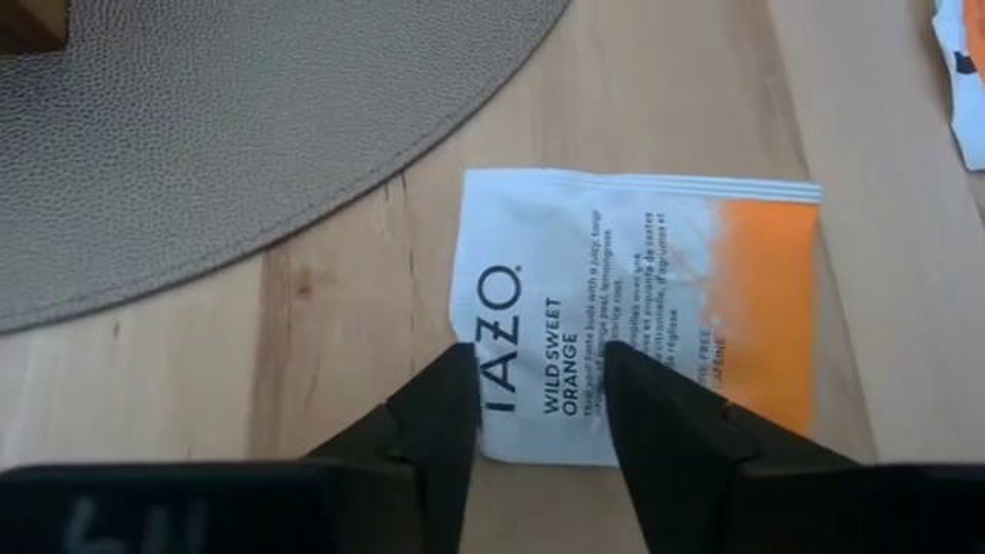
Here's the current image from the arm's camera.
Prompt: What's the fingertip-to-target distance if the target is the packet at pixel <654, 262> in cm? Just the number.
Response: 3

